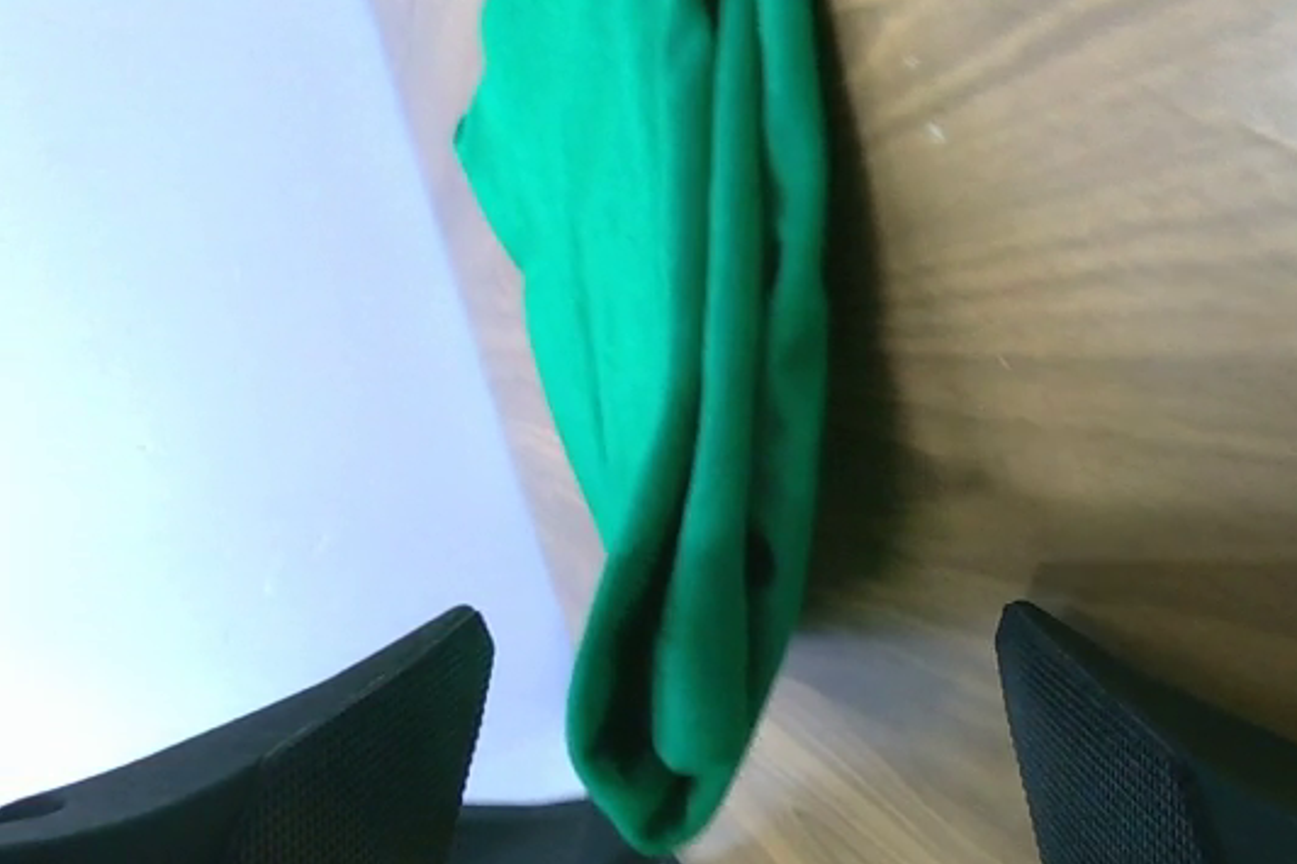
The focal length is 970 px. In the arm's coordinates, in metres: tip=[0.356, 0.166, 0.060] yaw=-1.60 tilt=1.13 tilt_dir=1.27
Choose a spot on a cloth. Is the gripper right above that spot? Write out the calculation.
Cloth: at (641, 130)
Spot straight below the gripper: (740, 625)
Gap right in the image ≈ -0.077 m
Gap up in the image ≈ 0.054 m
Image right, in the arm's axes = (cos(yaw), sin(yaw)) = (cos(-1.60), sin(-1.60)) = (-0.029, -1.000)
Image up, in the arm's axes = (-sin(yaw), cos(yaw)) = (1.000, -0.029)
Move = gap right * image right + gap up * image up = -0.077 * (-0.029, -1.000) + 0.054 * (1.000, -0.029) = (0.056, 0.075) m
Target = tip + move = (0.356, 0.166) + (0.056, 0.075) = (0.412, 0.241) m
Length of the move = sqrt(0.056^2 + 0.075^2) = 0.094 m
Lined up (within 0.02 m)? 0.094 >= 0.02, so no
